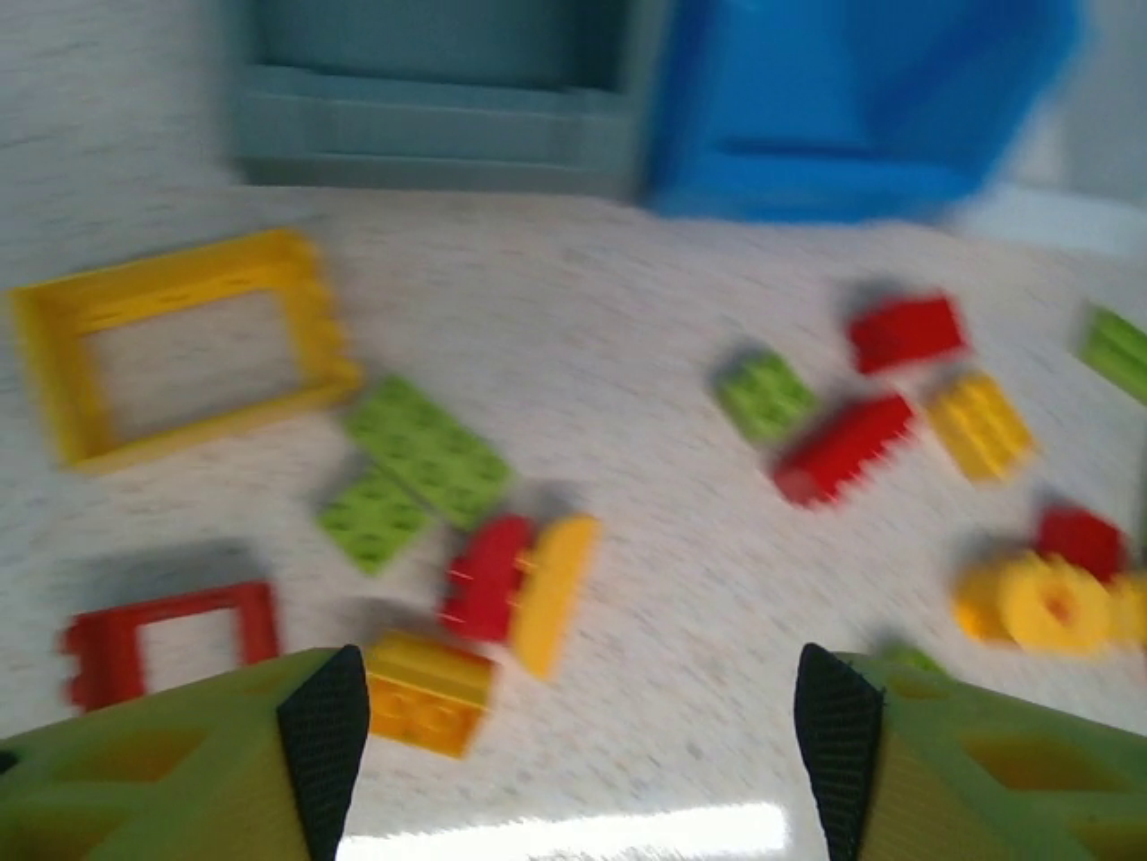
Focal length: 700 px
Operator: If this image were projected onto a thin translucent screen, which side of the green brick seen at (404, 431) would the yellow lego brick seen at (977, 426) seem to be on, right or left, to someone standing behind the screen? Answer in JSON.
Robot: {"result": "left"}
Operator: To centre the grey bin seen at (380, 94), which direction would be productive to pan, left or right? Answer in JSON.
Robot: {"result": "left"}
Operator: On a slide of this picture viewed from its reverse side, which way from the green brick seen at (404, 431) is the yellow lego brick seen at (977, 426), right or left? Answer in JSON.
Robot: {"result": "left"}
